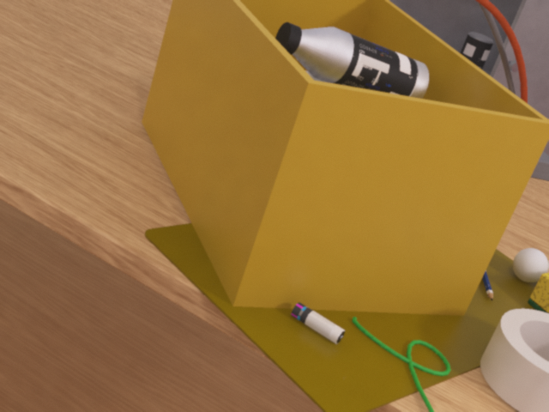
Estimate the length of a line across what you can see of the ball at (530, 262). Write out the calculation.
True size ≈ 3.8 cm
Edge pixels: (530, 248), (530, 281)
Size in pixels = 281 - 248 = 33 px
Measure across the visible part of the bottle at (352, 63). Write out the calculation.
True size ≈ 17.2 cm
Edge pixels: (277, 33), (425, 92)
Size in pixels = √((425 - 277)² + (92 - 33)²) = 159 px
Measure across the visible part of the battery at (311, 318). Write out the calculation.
True size ≈ 5.2 cm
Edge pixels: (293, 307), (341, 337)
Size in pixels = √((341 - 293)² + (337 - 307)²) = 57 px
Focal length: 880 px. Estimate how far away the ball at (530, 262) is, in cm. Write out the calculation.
Depth = focal length × true size / size in pixels = 880 × 3.8 / 33 = 101.3 cm
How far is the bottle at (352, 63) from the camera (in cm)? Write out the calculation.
Depth = focal length × true size / size in pixels = 880 × 17.2 / 159 = 95.2 cm
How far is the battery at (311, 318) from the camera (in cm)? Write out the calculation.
Depth = focal length × true size / size in pixels = 880 × 5.2 / 57 = 80.3 cm
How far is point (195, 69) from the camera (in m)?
0.937
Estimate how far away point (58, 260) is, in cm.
209.4
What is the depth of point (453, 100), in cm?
94.1
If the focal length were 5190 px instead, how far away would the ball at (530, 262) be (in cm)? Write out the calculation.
Depth = focal length × true size / size in pixels = 5190 × 3.8 / 33 = 597.6 cm
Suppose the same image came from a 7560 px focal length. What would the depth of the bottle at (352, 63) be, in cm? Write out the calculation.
Depth = focal length × true size / size in pixels = 7560 × 17.2 / 159 = 817.8 cm
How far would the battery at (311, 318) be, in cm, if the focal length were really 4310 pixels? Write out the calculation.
Depth = focal length × true size / size in pixels = 4310 × 5.2 / 57 = 393.2 cm
